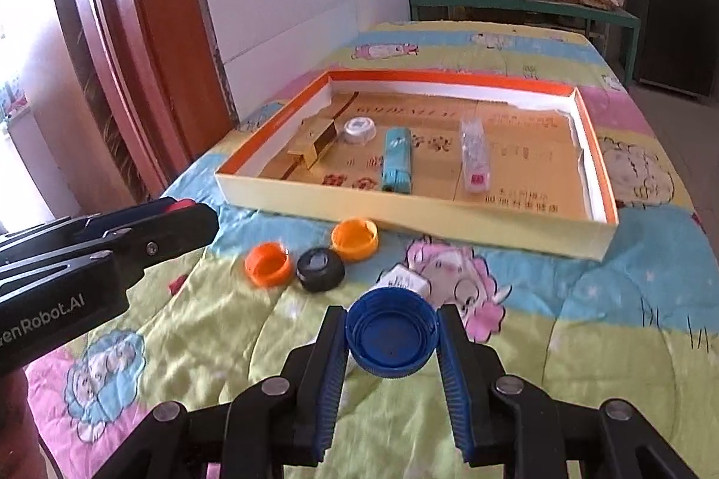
**Question:** Depth from the camera, the blue cap at column 389, row 325 as reference: is the black cap at column 319, row 268 farther or closer?
**Answer:** farther

**Question:** Which horizontal direction does the shallow orange-rimmed box at column 458, row 220 take toward the black cap at column 319, row 268 in this image, right or left?
**Answer:** left

**Question:** With the shallow orange-rimmed box at column 458, row 220 as the destination, does the blue cap at column 389, row 325 travel closer to the camera or farther from the camera?
**Answer:** farther

**Question:** To get to the shallow orange-rimmed box at column 458, row 220, does the blue cap at column 389, row 325 need to travel up or down in the frame?
**Answer:** up

**Question:** Does the black cap at column 319, row 268 have a width above 0.01 m?
**Answer:** yep

